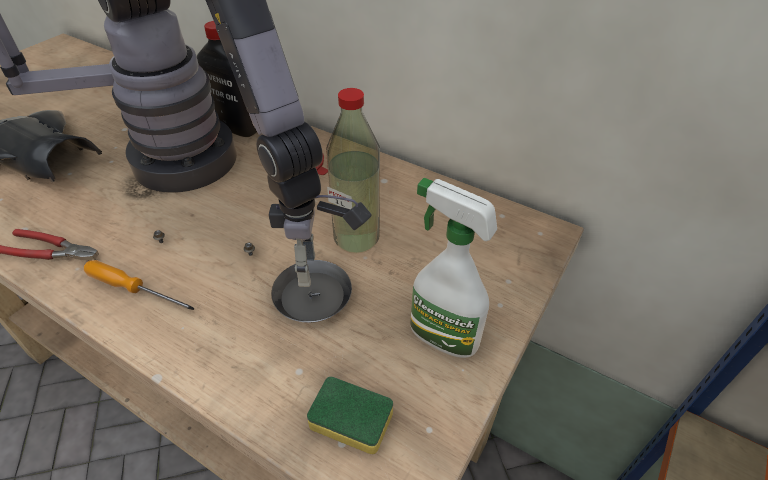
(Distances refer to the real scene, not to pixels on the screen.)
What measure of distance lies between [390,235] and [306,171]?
312mm

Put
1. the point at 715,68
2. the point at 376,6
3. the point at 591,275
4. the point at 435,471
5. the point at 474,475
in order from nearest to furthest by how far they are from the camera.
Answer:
the point at 435,471, the point at 715,68, the point at 376,6, the point at 591,275, the point at 474,475

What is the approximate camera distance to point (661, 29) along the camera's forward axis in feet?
2.26

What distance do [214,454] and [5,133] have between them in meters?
0.84

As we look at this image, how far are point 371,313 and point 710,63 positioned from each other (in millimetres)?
575

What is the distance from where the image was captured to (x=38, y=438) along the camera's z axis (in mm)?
1548

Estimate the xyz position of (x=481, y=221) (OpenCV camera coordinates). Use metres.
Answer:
(0.107, -0.020, 0.571)

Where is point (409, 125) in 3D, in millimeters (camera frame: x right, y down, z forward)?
(50, -224, 1018)

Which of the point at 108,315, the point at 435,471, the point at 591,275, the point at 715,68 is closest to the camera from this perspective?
the point at 435,471

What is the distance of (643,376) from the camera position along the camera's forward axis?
3.585 ft

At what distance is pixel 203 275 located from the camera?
84.6cm

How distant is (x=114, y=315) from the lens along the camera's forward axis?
0.79 m

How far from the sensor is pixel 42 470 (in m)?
1.49

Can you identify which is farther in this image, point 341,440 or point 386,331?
point 386,331

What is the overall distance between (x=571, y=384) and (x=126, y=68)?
113.0 cm

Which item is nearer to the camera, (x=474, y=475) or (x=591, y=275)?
(x=591, y=275)

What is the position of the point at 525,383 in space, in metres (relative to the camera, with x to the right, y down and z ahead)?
(0.359, 0.364, 1.322)

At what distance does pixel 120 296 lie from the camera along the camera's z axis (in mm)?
814

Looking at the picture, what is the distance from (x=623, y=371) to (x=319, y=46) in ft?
3.03

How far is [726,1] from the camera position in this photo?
633 millimetres

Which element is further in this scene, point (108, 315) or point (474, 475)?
point (474, 475)

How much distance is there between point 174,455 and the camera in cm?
151.6

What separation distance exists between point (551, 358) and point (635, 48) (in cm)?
72.9
